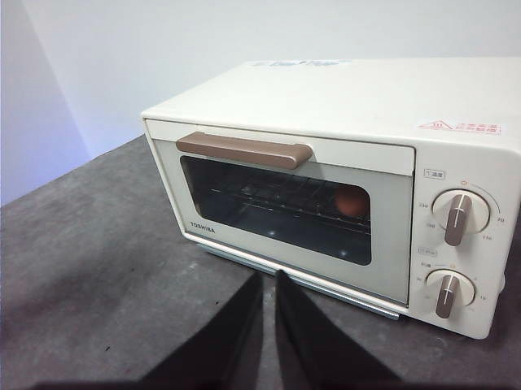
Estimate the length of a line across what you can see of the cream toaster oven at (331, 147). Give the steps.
Real size: about 27.8 cm
Edges: (331, 60), (331, 295)
Size in pixels = 295 - 60 = 235 px
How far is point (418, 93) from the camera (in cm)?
32.0
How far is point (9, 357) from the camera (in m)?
0.401
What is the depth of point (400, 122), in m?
0.273
